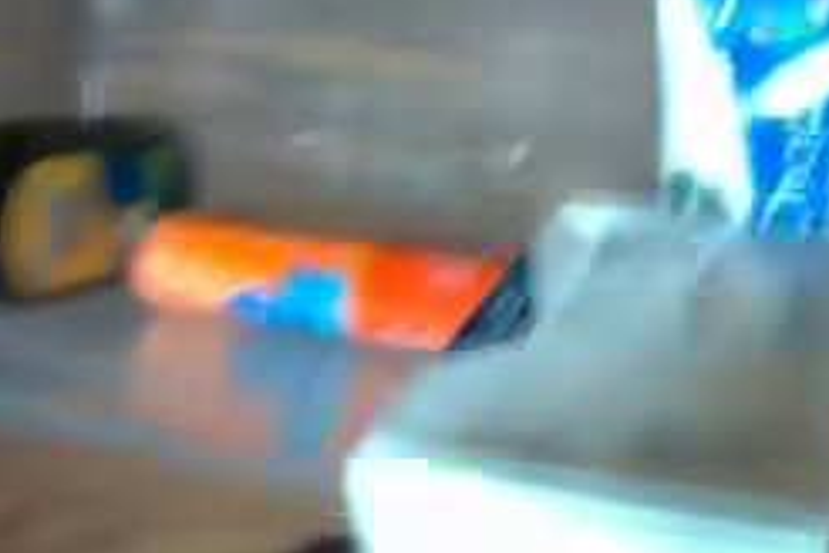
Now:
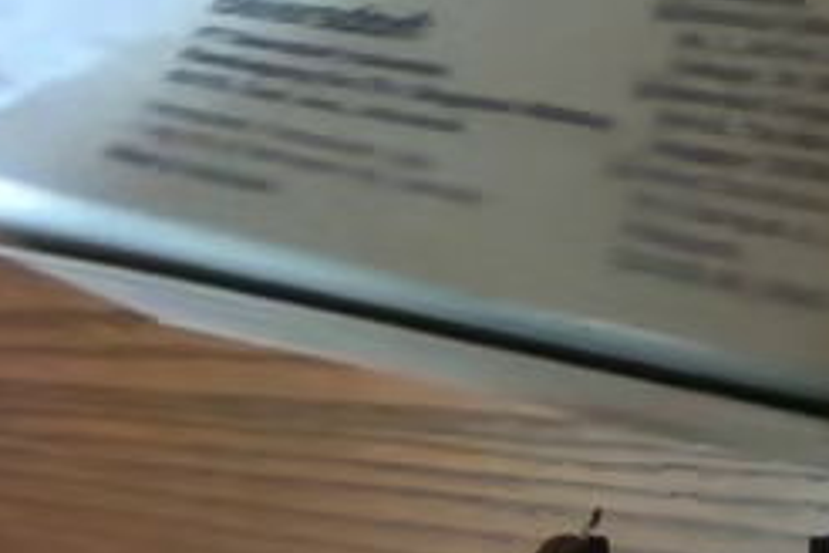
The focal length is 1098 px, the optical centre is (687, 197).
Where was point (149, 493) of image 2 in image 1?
out of view
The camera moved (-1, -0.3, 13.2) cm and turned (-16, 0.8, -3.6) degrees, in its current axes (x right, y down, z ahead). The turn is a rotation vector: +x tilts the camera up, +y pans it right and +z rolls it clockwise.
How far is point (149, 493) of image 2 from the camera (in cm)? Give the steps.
Same point in image 1: out of view, so can't triangulate
Estimated depth ~ 26.4 cm
